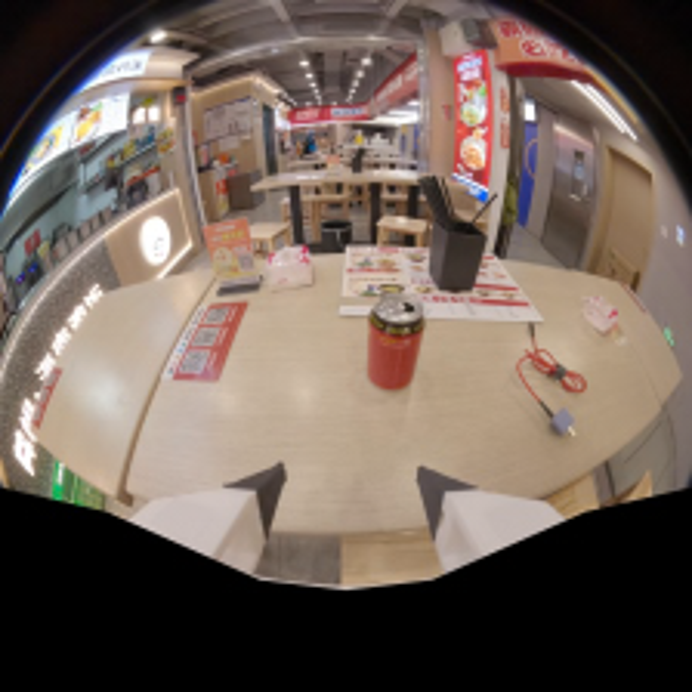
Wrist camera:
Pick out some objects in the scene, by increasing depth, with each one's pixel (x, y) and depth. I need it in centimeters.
- red soda can: [396, 322], 27.7 cm
- red charging cable: [539, 359], 35.3 cm
- wooden stool: [387, 557], 39.2 cm
- paper menu: [230, 248], 48.7 cm
- white tissue pack: [291, 267], 50.2 cm
- paper menu: [495, 295], 50.4 cm
- wooden stool: [267, 233], 163.5 cm
- wooden stool: [390, 223], 167.0 cm
- black trash bin: [335, 236], 196.2 cm

